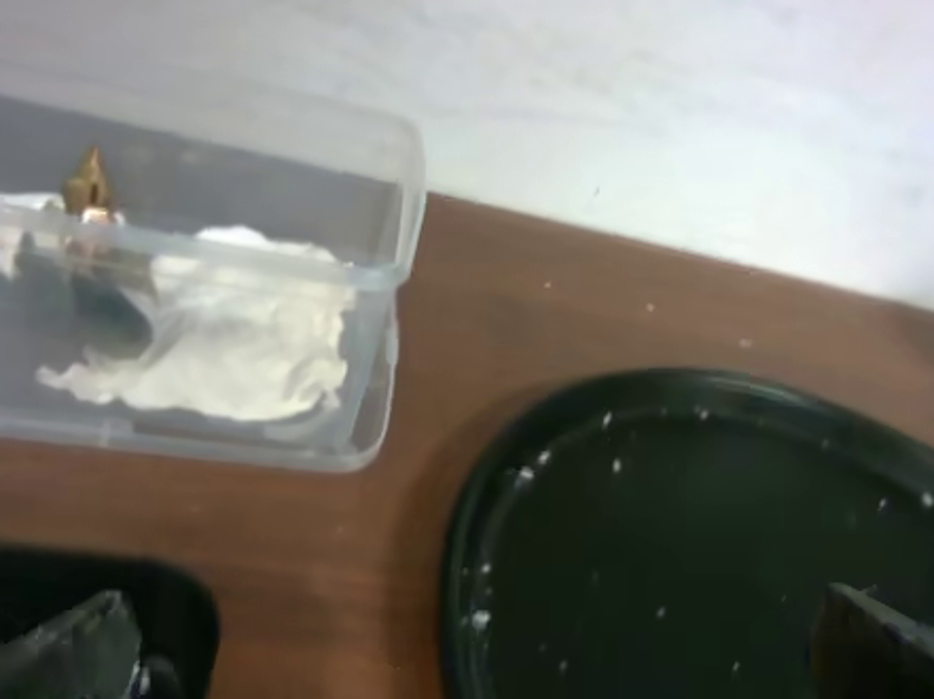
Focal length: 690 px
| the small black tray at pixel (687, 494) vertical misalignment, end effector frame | 5 in down |
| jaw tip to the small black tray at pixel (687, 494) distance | 11 in |
